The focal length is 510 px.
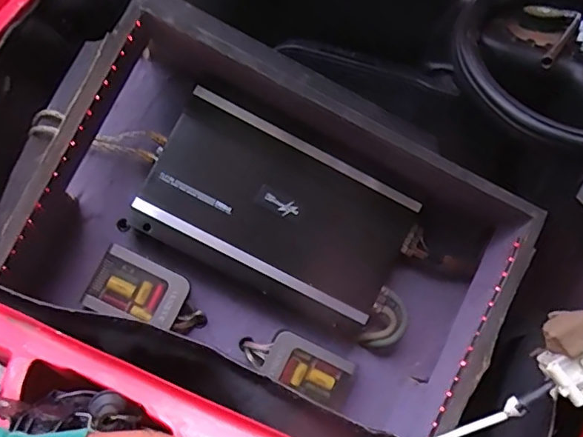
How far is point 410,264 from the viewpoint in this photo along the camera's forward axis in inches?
29.51

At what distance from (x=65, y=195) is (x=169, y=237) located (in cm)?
14.4

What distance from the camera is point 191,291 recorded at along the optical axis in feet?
2.32

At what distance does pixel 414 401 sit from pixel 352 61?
21.31 inches

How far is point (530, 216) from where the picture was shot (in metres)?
0.65

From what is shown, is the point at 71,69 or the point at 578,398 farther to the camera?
the point at 71,69

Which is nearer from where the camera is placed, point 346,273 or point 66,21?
point 346,273

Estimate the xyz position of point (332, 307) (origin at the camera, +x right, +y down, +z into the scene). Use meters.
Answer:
(0.056, 0.122, 0.706)

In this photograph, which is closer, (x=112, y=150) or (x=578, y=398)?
(x=578, y=398)

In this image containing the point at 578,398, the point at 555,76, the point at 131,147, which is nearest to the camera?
the point at 578,398

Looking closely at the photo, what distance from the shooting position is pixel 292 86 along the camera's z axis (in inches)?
24.80

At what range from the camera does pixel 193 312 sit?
27.38 inches

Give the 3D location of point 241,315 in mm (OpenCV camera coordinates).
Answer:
(-70, 136, 715)

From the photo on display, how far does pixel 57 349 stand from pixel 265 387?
0.576 ft

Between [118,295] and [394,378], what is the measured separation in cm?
40.4

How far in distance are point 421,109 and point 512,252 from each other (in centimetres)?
29.2

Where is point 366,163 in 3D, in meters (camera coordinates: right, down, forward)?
(0.124, -0.092, 0.856)

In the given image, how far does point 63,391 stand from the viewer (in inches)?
16.38

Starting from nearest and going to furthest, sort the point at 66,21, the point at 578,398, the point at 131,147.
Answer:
1. the point at 578,398
2. the point at 131,147
3. the point at 66,21

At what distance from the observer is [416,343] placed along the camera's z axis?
754mm

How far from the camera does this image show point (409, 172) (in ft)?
2.76

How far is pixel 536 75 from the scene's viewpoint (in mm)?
620

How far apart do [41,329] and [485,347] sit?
492mm
